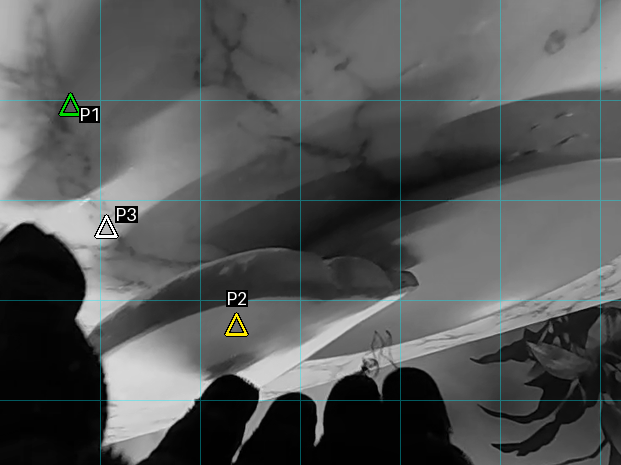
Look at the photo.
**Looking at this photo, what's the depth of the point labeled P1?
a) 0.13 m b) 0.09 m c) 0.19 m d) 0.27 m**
b

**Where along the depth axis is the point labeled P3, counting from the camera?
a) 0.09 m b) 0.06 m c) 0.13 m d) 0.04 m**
c

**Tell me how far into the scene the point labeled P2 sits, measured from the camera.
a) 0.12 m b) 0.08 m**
a

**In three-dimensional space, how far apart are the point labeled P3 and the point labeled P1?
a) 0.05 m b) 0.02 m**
a

